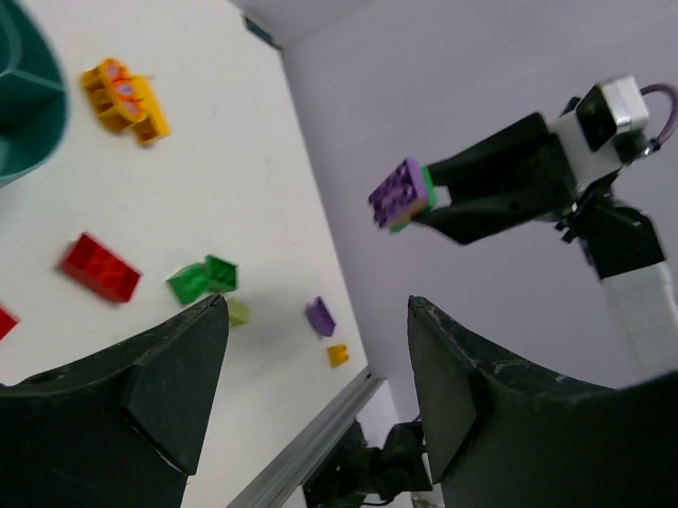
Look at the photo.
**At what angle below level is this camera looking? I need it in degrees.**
23

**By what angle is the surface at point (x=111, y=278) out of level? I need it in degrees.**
8

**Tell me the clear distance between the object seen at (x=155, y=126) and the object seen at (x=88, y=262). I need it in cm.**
14

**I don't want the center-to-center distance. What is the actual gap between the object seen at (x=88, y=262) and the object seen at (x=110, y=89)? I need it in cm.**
13

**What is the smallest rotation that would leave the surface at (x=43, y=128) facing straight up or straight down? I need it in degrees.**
86

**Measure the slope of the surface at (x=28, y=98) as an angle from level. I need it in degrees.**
87

